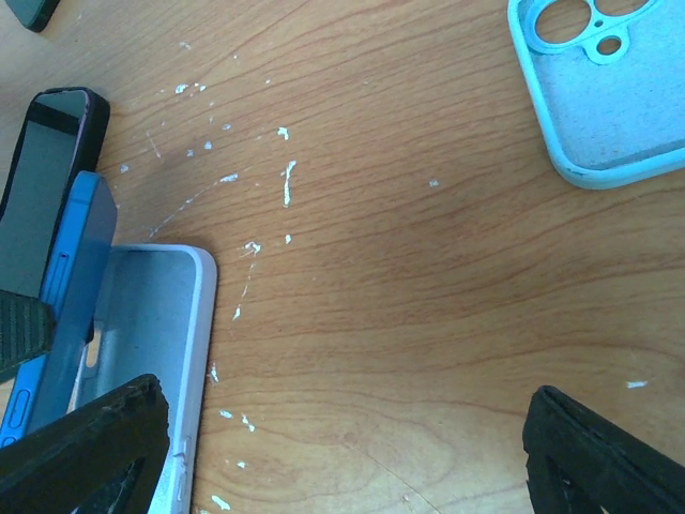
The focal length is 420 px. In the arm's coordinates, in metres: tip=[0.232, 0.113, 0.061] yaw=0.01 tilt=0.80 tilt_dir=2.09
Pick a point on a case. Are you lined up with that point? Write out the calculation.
Case: pixel (150, 321)
Where the gripper would land if lowered vertically: (421, 377)
Offset right in the picture: about -0.129 m
Offset up in the picture: about 0.022 m
Picture right, in the arm's axes = (cos(yaw), sin(yaw)) = (cos(0.01), sin(0.01)) = (1.000, 0.010)
Picture up, in the arm's axes = (-sin(yaw), cos(yaw)) = (-0.010, 1.000)
Move = offset right * picture right + offset up * picture up = -0.129 * (1.000, 0.010) + 0.022 * (-0.010, 1.000) = (-0.129, 0.021) m
Goal = tip + move = (0.232, 0.113) + (-0.129, 0.021) = (0.103, 0.134) m
Distance to move = sqrt((-0.129)^2 + 0.021^2) = 0.131 m
Lined up (within 0.02 m)? 0.131 >= 0.02, so no
